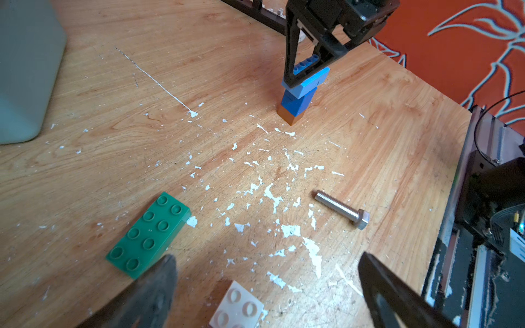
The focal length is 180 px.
In this image, is the grey metal bolt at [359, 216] less than 70 millimetres from the tips of the fingers?
No

